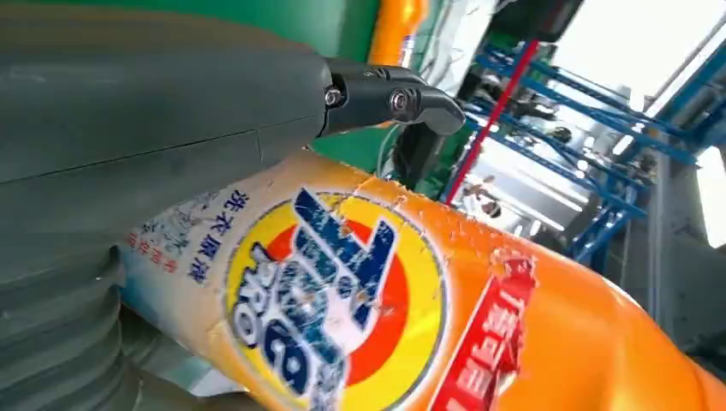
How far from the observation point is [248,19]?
15.33 inches

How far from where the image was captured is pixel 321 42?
518 millimetres
